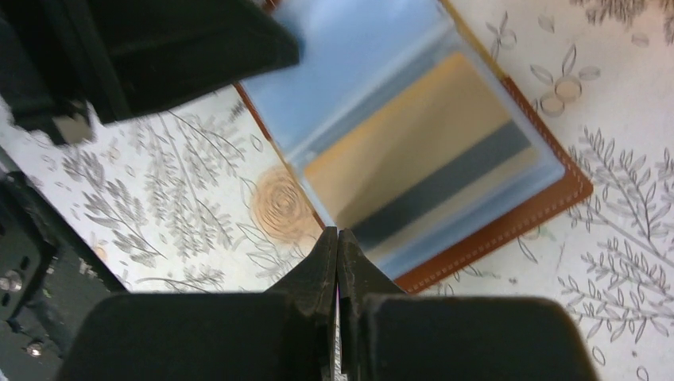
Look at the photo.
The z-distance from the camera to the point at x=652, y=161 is 13 cm.
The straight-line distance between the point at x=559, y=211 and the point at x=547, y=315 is 12 cm.
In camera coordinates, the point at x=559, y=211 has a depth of 13 cm.
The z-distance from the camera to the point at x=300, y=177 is 16 cm.
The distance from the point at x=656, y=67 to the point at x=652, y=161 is 4 cm.
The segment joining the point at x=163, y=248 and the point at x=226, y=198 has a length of 5 cm.
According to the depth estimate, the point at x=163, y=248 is 20 cm from the camera.
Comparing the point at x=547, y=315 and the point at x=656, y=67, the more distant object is the point at x=656, y=67.
